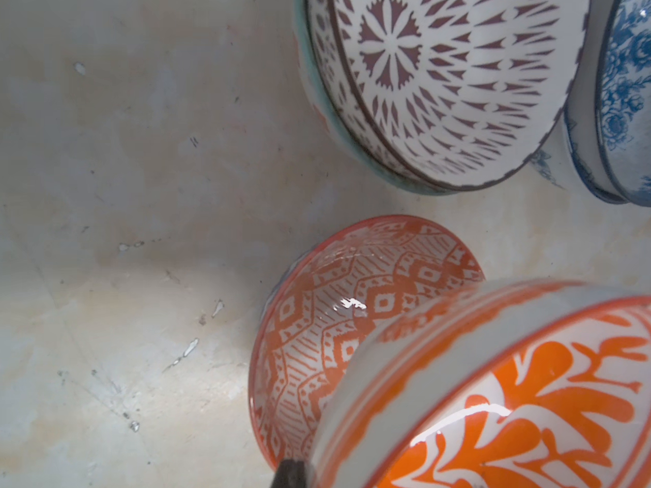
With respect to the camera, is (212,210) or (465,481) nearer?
(465,481)

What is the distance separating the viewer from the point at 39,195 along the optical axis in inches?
4.90

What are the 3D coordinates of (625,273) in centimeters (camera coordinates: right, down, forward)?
(25.4, 2.5, 31.5)

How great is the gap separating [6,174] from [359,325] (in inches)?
5.52

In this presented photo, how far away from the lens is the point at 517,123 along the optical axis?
152mm

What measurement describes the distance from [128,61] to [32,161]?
0.166ft

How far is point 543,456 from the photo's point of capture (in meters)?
0.130

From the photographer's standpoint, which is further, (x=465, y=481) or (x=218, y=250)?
(x=218, y=250)

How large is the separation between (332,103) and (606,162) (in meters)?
0.126

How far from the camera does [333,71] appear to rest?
107 millimetres

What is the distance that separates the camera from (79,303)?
0.134m

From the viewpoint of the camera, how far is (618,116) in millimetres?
210

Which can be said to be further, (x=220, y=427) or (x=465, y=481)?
(x=220, y=427)

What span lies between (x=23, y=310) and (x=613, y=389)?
0.709ft

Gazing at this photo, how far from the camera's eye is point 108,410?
144 mm

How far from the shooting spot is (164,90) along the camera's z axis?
0.140 m

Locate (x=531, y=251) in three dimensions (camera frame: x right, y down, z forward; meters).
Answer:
(0.143, 0.006, 0.255)
